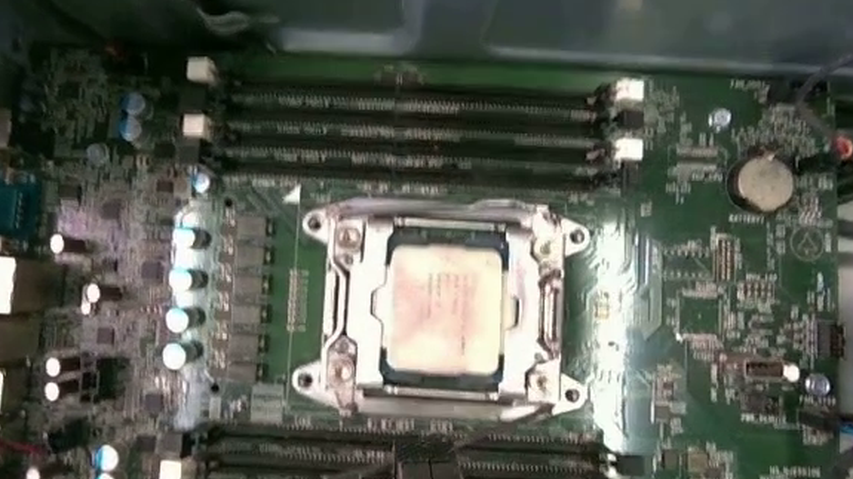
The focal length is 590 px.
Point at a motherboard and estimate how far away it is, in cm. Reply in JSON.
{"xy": [561, 273], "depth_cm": 20.5}
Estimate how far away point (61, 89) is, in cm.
21.7
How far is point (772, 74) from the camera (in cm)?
21.4
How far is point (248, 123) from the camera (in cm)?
21.2
